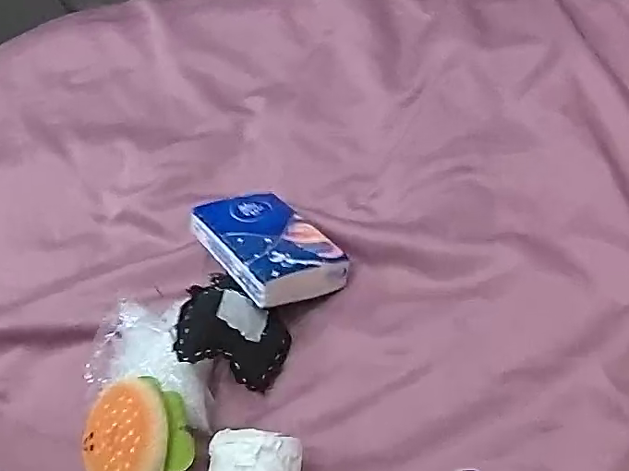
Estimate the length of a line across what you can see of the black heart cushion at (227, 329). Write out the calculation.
Actual size ≈ 5.7 cm
Edges: (178, 308), (287, 354)
Size in the image = √((287 − 178)² + (354 − 308)²) = 118 px
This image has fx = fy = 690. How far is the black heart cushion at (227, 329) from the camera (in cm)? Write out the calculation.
Distance = focal length × actual size ÷ size in the image = 690 × 5.7 ÷ 118 = 33.3 cm
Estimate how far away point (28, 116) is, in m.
0.544
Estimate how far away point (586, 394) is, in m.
0.248
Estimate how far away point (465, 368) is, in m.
0.283
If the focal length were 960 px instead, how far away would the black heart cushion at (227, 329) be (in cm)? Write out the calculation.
Distance = focal length × actual size ÷ size in the image = 960 × 5.7 ÷ 118 = 46.4 cm
